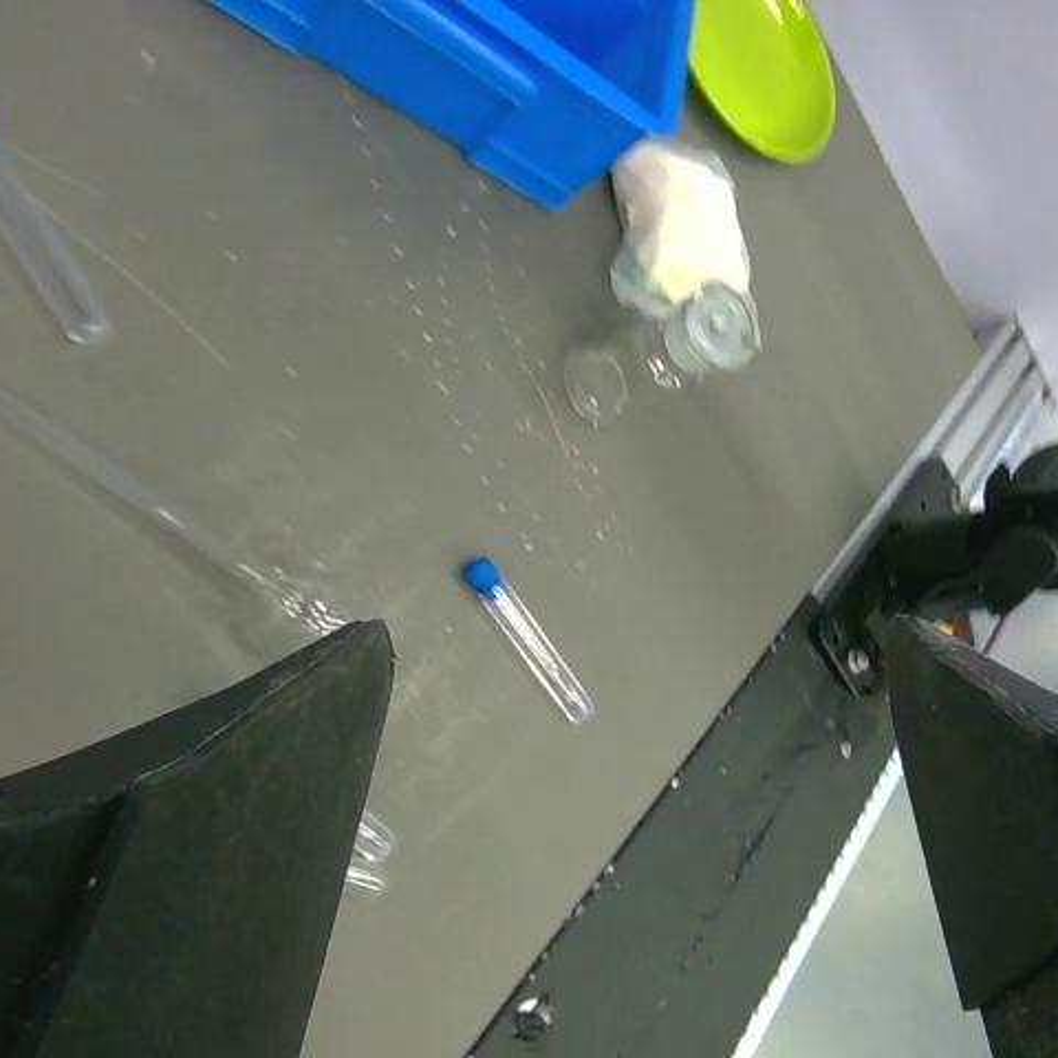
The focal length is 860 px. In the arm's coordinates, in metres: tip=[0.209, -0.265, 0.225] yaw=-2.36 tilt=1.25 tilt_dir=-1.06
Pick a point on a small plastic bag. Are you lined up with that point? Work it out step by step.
Small plastic bag: pixel (684, 243)
Where the gripper would land if lowered straight down: (274, 711)
Error right in the image ≈ 0.172 m
Error up in the image ≈ 0.249 m
Image right, in the arm's axes = (cos(yaw), sin(yaw)) = (cos(-2.36), sin(-2.36)) = (-0.710, -0.704)
Image up, in the arm's axes = (-sin(yaw), cos(yaw)) = (0.704, -0.710)
Move = error right × image right + error up × image up = 0.172 × (-0.710, -0.704) + 0.249 × (0.704, -0.710) = (0.053, -0.298) m
Target = tip + move = (0.209, -0.265) + (0.053, -0.298) = (0.262, -0.563) m
Distance to move = √(0.053² + (-0.298)²) = 0.303 m
Lined up (within 0.02 m)? 0.303 ≥ 0.02, so no
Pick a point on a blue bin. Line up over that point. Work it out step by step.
Blue bin: pixel (545, 87)
Where the gripper would land if lowered straight down: (274, 711)
Error right in the image ≈ 0.056 m
Error up in the image ≈ 0.248 m
Image right, in the arm's axes = (cos(yaw), sin(yaw)) = (cos(-2.36), sin(-2.36)) = (-0.710, -0.704)
Image up, in the arm's axes = (-sin(yaw), cos(yaw)) = (0.704, -0.710)
Move = error right × image right + error up × image up = 0.056 × (-0.710, -0.704) + 0.248 × (0.704, -0.710) = (0.135, -0.216) m
Target = tip + move = (0.209, -0.265) + (0.135, -0.216) = (0.344, -0.481) m
Distance to move = √(0.135² + (-0.216)²) = 0.255 m
Lined up already (within 0.02 m)? 0.255 ≥ 0.02, so no
